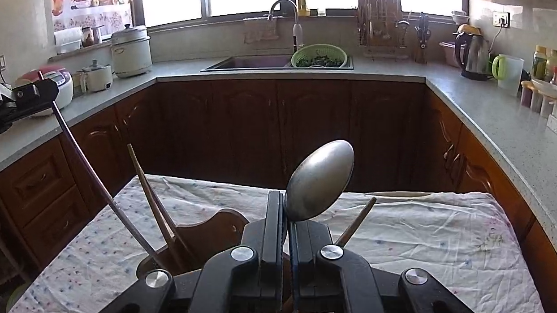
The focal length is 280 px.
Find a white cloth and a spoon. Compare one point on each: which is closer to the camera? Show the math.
White cloth: at (460, 237), depth: about 35.5 cm
Spoon: at (321, 176), depth: about 10.0 cm
Depths: 10.0 < 35.5
Closer to the camera: spoon
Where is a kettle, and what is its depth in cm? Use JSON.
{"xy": [473, 61], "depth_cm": 108.9}
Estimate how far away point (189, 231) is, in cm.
23.7
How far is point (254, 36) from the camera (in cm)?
179.8
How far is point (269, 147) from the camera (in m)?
1.469
